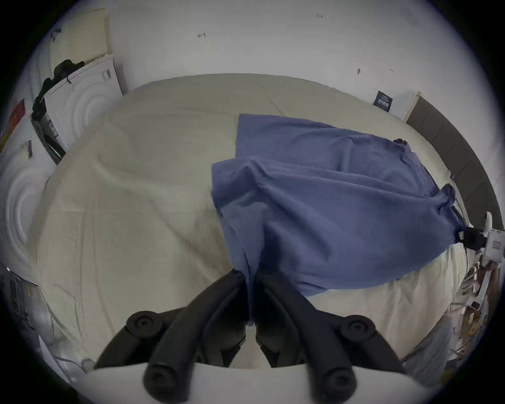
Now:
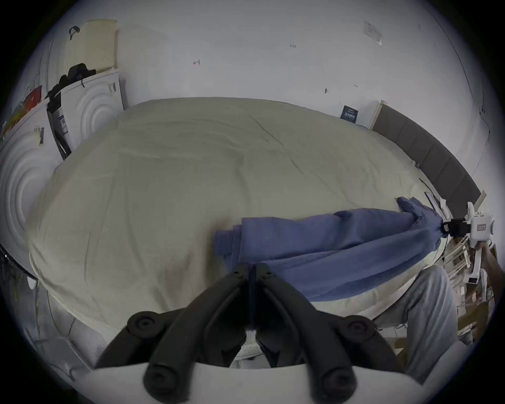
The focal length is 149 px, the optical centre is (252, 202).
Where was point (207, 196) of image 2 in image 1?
[190, 288]
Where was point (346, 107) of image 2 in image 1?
[379, 93]
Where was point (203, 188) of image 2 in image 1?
[183, 270]
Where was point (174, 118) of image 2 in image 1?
[165, 107]
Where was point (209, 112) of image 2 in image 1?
[213, 95]
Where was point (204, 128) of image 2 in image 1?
[199, 124]
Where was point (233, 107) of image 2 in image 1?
[247, 87]
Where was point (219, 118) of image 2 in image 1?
[224, 105]
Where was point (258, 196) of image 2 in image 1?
hidden
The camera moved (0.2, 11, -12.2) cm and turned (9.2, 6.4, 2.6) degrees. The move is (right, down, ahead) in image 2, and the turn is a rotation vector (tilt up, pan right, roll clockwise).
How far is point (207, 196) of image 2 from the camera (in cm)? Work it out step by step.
In image 1: (190, 288)
Lens distortion: too large to triangulate
Estimated depth ≈ 21.8 cm
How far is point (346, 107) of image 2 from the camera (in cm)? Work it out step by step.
In image 1: (379, 93)
Lens distortion: too large to triangulate
Estimated depth ≈ 95.1 cm
